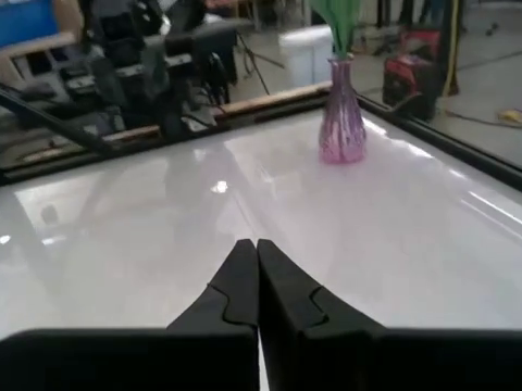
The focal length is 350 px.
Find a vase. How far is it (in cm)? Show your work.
Pixel: (342, 131)
Endpoints: (342, 60), (342, 163)
Apparent size = 163 - 60 = 103 px
Physical size ~ 14.5 cm
Depth = focal length * physical size / apparent size = 350 * 14.5 / 103 = 49.3 cm
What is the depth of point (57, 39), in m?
2.213
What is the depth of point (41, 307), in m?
0.381
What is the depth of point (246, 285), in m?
0.074
